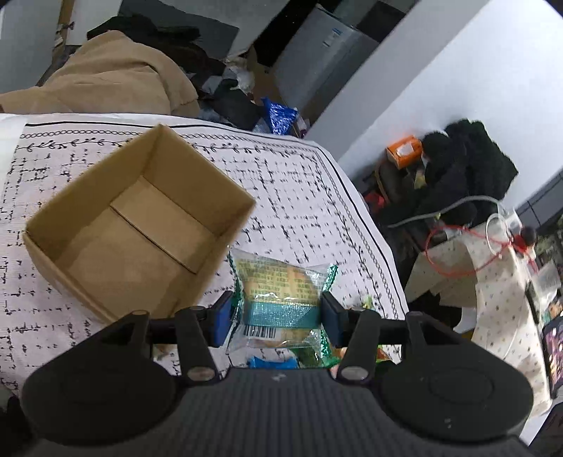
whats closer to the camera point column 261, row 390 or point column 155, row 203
The nearer one is point column 261, row 390.
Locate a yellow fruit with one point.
I can't answer that: there isn't a yellow fruit in the photo.
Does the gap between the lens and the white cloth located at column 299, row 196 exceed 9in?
Yes
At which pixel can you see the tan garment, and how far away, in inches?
column 105, row 84, 16.2in
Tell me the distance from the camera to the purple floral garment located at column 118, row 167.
I can't spot any purple floral garment.
